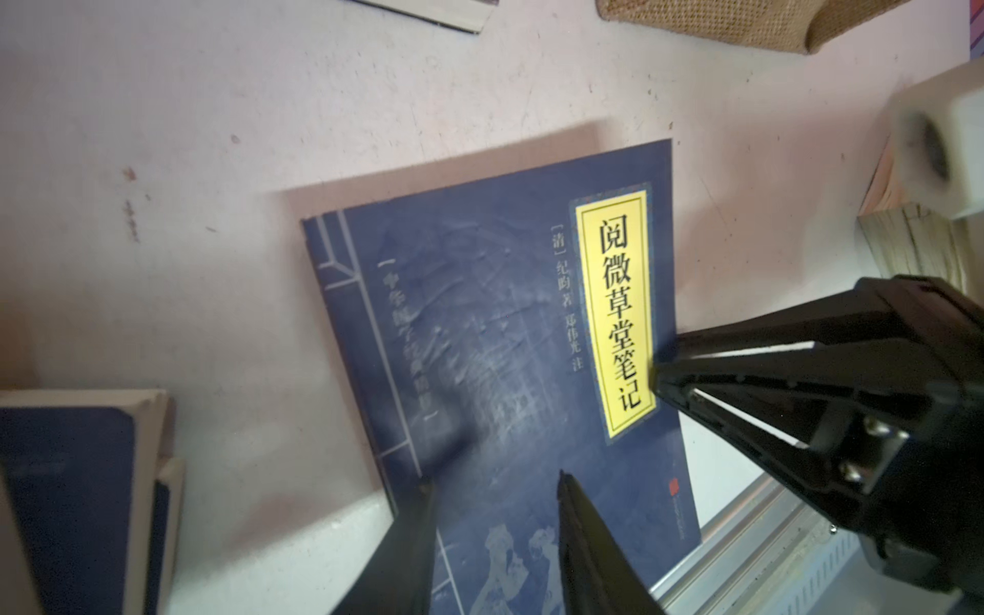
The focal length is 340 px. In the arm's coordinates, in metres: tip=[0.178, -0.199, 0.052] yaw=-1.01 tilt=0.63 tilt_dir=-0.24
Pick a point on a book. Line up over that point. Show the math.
Book: at (497, 287)
Where the gripper would land: (456, 453)
Error right in the image ≈ 0.013 m
Error up in the image ≈ 0.054 m
Image right, in the arm's axes = (cos(yaw), sin(yaw)) = (cos(-1.01), sin(-1.01)) = (0.532, -0.847)
Image up, in the arm's axes = (-sin(yaw), cos(yaw)) = (0.847, 0.532)
Move = error right × image right + error up × image up = 0.013 × (0.532, -0.847) + 0.054 × (0.847, 0.532) = (0.053, 0.018) m
Goal = tip + move = (0.178, -0.199) + (0.053, 0.018) = (0.231, -0.181) m
Length of the move = √(0.053² + 0.018²) = 0.056 m
Lined up before the move (within 0.02 m)? 0.056 ≥ 0.02, so no
